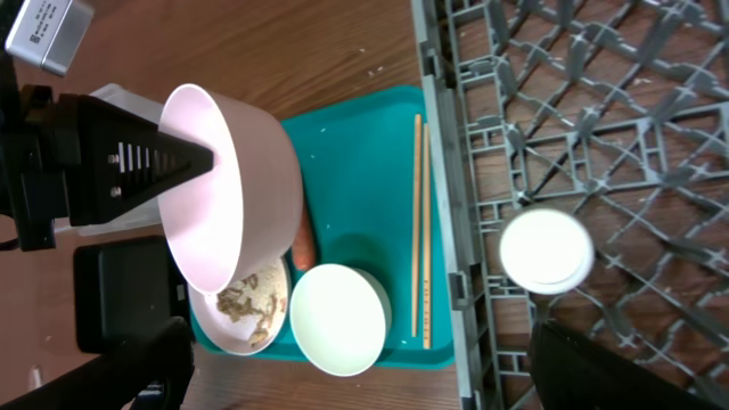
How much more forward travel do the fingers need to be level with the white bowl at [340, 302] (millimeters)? 250 millimeters
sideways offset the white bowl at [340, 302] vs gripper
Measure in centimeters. left: 2.5 centimeters
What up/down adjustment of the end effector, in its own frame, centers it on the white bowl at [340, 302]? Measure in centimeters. down: 19.5 centimeters
